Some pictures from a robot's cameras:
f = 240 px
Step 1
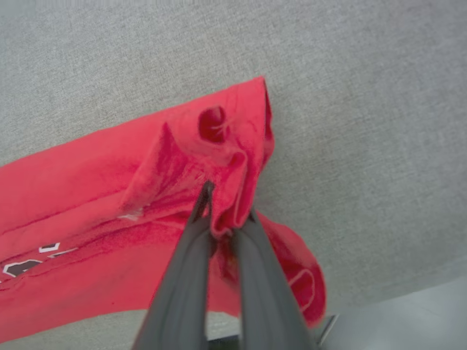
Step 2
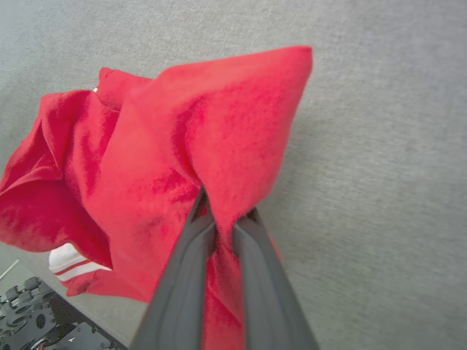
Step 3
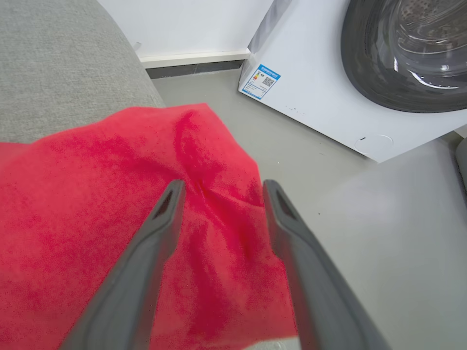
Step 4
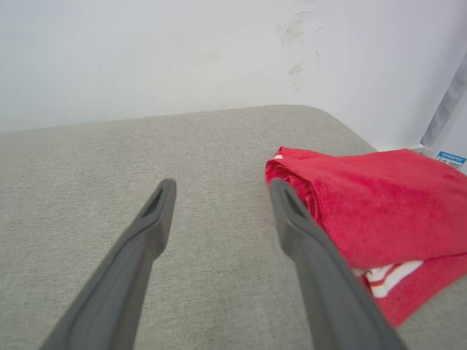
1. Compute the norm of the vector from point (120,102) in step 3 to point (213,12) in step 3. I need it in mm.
I get 464 mm.
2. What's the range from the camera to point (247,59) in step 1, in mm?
Looks like 159 mm.
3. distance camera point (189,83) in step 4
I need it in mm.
Approximately 570 mm.
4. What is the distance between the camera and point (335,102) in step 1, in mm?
About 152 mm from the camera.
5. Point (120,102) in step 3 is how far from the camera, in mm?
About 180 mm.
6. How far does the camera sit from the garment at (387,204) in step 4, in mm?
The depth is 219 mm.
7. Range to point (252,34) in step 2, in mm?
Roughly 196 mm.
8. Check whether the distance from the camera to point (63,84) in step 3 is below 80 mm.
no
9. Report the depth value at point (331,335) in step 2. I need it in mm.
138 mm.
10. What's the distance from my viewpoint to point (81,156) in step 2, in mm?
Around 167 mm.
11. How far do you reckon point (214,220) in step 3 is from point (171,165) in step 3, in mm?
Approximately 35 mm.
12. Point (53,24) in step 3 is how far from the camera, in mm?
Approximately 182 mm.
